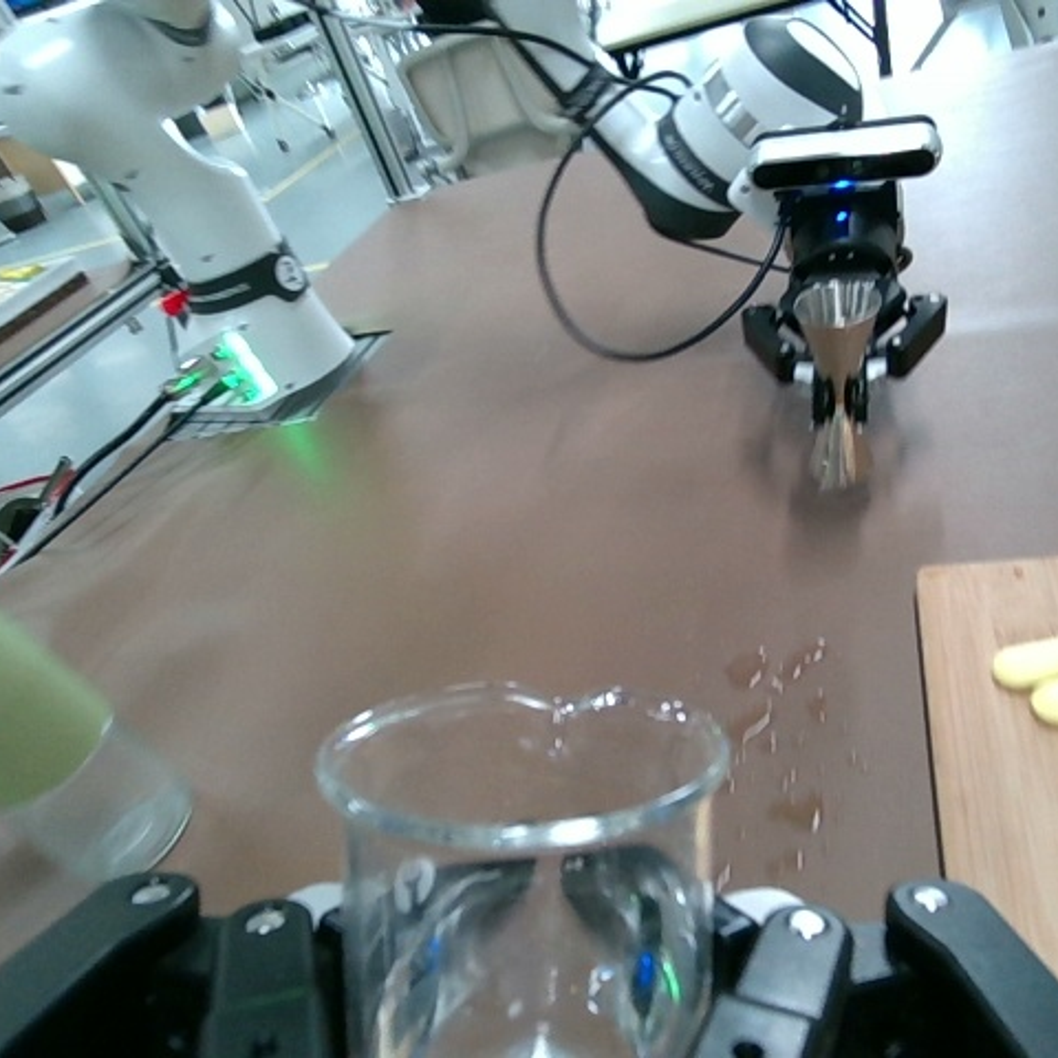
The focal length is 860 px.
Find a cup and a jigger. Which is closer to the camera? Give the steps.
Cup: pixel (530, 898), depth ≈ 10.3 cm
Jigger: pixel (838, 309), depth ≈ 50.5 cm
Depths: 10.3 < 50.5
Answer: cup
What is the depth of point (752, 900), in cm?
12.3
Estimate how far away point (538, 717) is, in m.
0.169
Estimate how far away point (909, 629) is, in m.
0.475
